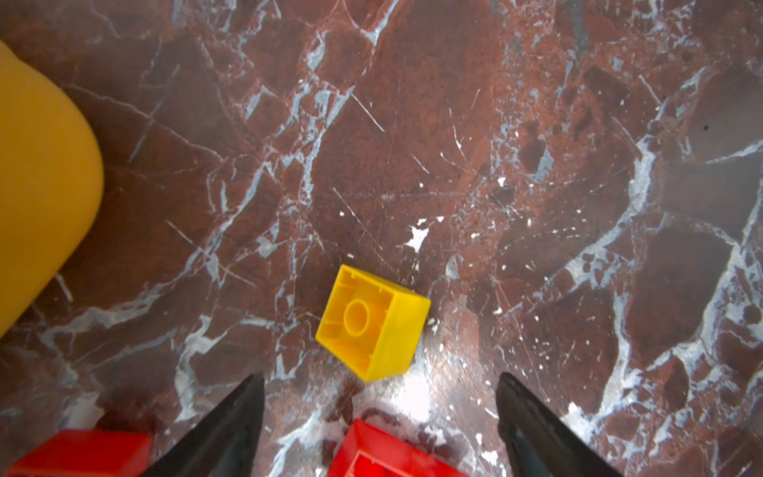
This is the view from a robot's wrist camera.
Q1. How far is the loose yellow brick in front of your fingers, counting only the direction they point?
A1. 16 mm.

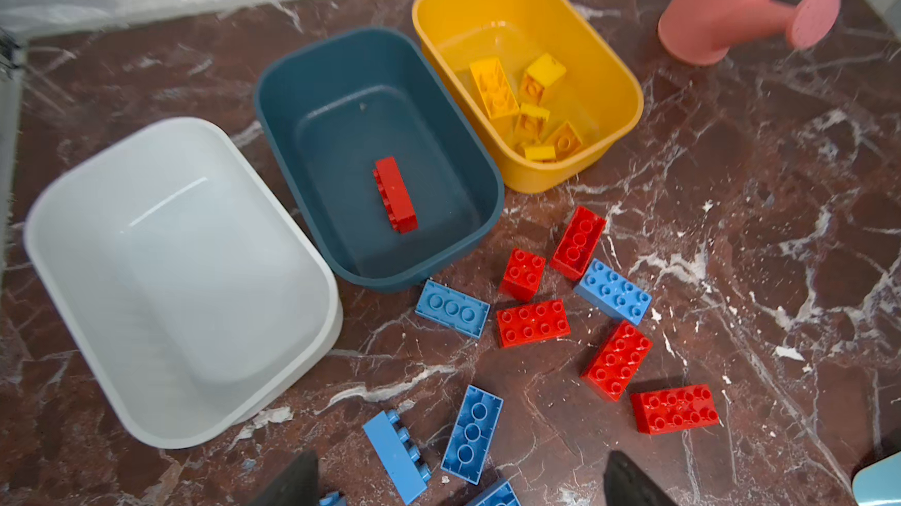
Q2. How far is the white tub at (182, 288) in front of your fingers, counting only the direction they point?
(a) 103 mm (b) 21 mm (c) 47 mm (d) 226 mm
A2. d

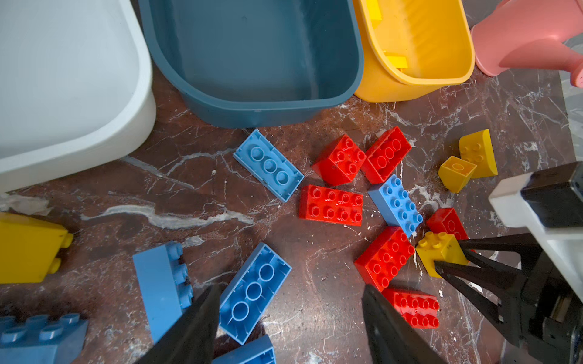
Q3. How far is the upturned blue lego at (252, 290) in front of your fingers, counting only the direction they point?
(a) 102 mm (b) 404 mm (c) 51 mm (d) 203 mm
A3. c

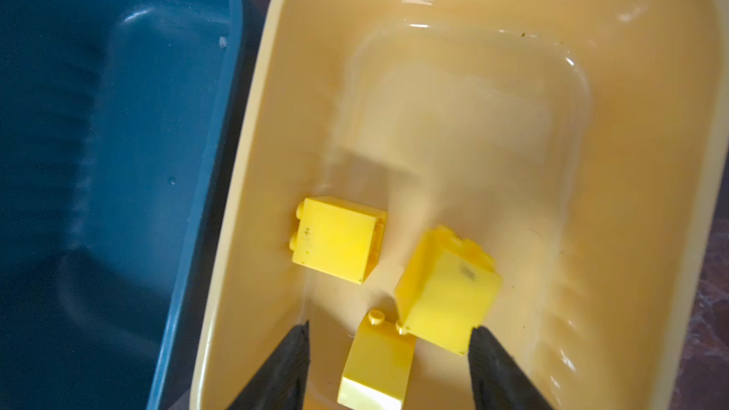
Q4. How far is the yellow tub at (472, 97) in front of your fingers, counting only the direction they point?
(a) 213 mm (b) 950 mm (c) 450 mm (d) 101 mm
A4. d

